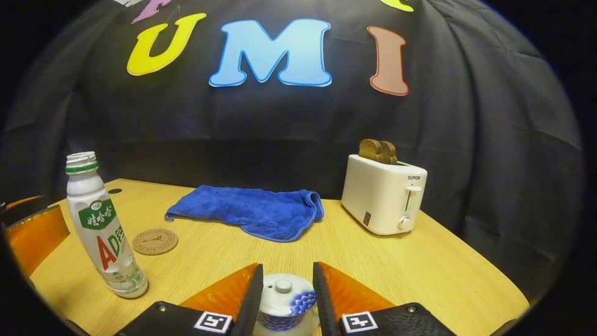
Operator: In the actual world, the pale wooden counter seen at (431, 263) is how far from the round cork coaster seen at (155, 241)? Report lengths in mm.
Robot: ~501 millimetres
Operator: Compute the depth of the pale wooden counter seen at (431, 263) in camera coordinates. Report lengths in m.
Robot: ~0.253 metres
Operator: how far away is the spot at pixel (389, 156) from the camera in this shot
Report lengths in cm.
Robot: ~44.3 centimetres
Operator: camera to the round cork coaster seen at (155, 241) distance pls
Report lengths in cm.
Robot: ~25.6 centimetres
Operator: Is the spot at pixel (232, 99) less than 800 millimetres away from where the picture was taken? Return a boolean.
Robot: true
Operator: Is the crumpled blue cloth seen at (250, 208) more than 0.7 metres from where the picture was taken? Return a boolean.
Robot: false
